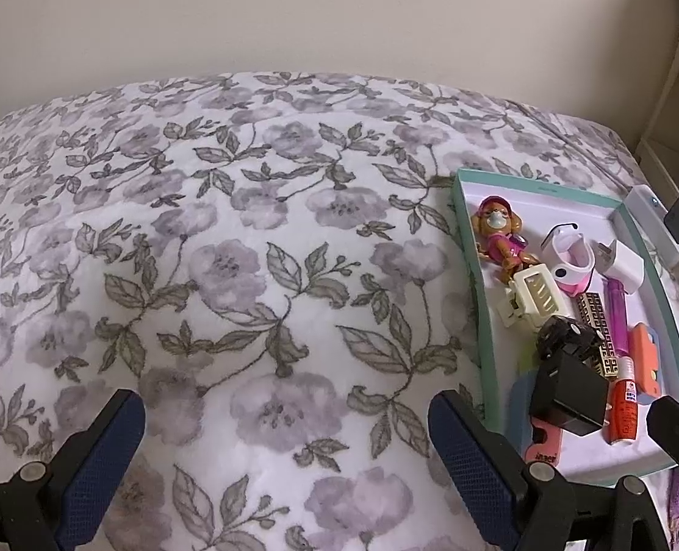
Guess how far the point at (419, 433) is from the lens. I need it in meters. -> 0.234
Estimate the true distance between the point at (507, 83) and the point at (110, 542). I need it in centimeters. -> 74.3
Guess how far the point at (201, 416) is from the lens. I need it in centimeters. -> 23.0
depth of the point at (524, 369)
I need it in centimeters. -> 25.5
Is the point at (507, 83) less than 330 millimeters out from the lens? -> No.
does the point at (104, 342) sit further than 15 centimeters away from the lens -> Yes.
